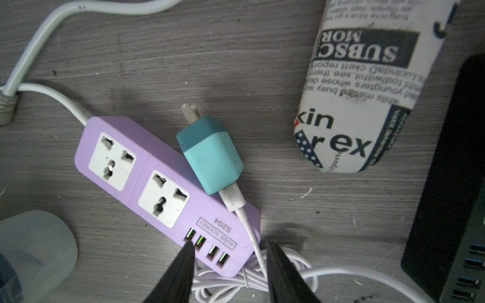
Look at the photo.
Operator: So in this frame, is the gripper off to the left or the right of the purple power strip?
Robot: right
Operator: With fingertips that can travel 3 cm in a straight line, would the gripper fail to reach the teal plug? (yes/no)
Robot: yes
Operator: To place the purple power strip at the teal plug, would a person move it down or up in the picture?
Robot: up
